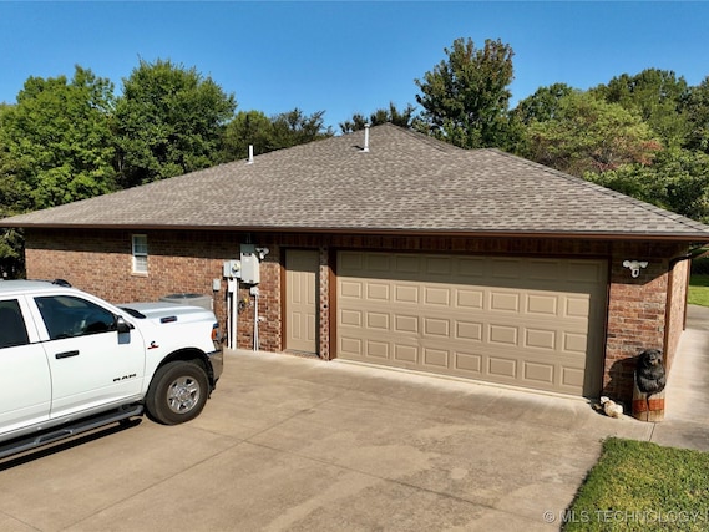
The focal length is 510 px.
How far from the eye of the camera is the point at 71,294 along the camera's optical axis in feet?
18.4

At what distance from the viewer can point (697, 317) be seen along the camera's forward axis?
613 inches

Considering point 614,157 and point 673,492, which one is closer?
point 673,492

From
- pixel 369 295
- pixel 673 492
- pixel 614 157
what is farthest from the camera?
pixel 614 157

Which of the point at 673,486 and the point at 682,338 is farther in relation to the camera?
the point at 682,338

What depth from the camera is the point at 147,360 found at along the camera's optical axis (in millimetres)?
6156

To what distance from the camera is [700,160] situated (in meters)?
26.4

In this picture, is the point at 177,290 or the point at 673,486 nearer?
the point at 673,486

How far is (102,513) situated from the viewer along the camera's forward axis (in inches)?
182

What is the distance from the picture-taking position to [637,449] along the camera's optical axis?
5.71 meters

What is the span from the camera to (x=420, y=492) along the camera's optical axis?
493 centimetres

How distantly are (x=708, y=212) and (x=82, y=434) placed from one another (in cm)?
2886

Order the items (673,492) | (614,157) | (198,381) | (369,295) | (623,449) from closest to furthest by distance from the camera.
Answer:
1. (673,492)
2. (623,449)
3. (198,381)
4. (369,295)
5. (614,157)

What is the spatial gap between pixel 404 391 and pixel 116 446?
4.15 metres

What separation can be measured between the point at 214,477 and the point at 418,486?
208cm

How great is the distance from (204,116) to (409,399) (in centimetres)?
3658

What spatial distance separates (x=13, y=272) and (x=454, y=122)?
1157 inches

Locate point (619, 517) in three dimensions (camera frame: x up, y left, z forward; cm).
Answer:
(-218, -230, 431)

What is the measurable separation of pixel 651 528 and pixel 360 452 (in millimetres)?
2933

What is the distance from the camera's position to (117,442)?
20.1 ft

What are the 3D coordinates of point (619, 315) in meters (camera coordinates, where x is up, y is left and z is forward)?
(-0.72, -3.86, 7.22)

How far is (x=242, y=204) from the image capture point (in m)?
12.0

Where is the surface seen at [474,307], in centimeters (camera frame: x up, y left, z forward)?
(-70, -204, 854)
